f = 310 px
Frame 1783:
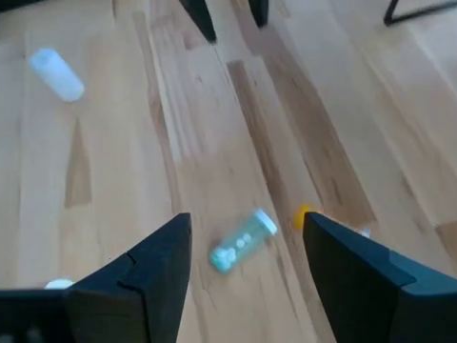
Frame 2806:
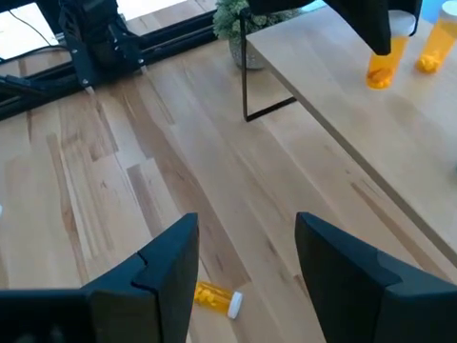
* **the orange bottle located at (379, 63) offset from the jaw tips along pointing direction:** 7.7 inches
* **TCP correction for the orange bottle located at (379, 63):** 5.1 inches to the right, then 2.0 inches up
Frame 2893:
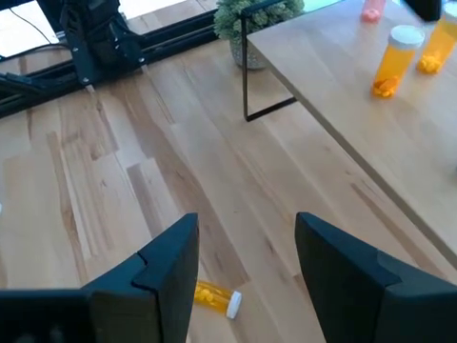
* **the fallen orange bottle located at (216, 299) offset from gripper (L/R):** 0.7 inches to the left
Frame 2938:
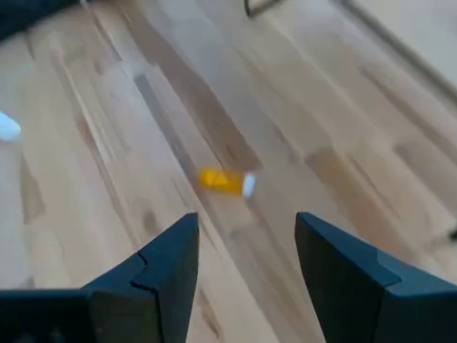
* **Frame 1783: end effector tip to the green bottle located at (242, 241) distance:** 7.0 inches
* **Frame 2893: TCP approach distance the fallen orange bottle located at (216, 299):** 6.9 inches
